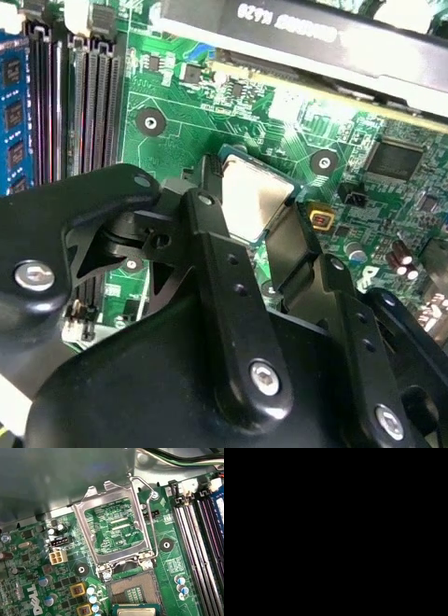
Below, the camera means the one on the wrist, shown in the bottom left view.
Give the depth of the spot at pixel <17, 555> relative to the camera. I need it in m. about 0.177 m
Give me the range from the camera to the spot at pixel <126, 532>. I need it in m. about 0.171 m
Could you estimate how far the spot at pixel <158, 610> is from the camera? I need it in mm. about 148 mm
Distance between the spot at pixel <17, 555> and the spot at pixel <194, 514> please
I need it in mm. about 154 mm
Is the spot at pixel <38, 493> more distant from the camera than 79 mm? yes
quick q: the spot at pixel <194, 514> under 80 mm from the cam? no
